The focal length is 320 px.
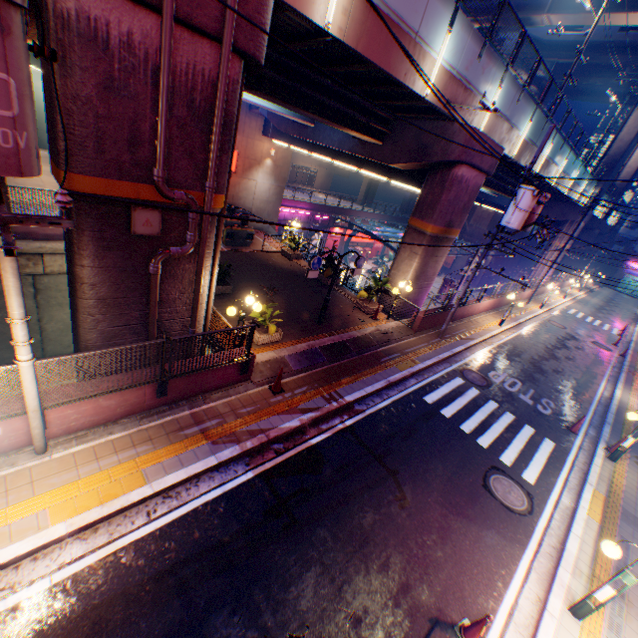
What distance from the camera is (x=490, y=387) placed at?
14273 millimetres

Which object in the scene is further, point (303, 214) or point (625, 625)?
point (303, 214)

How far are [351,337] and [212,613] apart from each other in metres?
9.90

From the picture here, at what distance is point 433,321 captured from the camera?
1727 cm

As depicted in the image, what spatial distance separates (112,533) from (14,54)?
6.98 meters

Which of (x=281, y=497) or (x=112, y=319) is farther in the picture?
(x=112, y=319)

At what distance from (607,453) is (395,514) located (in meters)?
10.0

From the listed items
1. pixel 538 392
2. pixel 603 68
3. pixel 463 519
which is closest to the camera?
pixel 463 519

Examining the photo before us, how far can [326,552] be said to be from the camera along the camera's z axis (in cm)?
649

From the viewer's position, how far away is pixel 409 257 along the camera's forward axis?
54.2 feet

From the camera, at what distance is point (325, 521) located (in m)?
7.02

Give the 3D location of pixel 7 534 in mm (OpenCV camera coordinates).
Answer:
(-5066, 3510, 5188)

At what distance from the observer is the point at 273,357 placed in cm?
1093

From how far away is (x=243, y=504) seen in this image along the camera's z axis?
6.85 metres

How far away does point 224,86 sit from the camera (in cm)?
640

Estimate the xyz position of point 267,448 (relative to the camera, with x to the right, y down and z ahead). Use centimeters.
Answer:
(-132, 333, 823)

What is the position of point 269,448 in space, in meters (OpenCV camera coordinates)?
(-1.28, 3.34, 8.25)

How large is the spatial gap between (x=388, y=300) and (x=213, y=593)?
1473 centimetres

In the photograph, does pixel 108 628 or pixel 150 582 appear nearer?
pixel 108 628

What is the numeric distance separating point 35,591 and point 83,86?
8.08 metres

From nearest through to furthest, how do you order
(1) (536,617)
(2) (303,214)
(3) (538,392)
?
(1) (536,617), (3) (538,392), (2) (303,214)

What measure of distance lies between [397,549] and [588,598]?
170 inches

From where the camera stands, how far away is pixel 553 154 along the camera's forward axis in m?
22.2
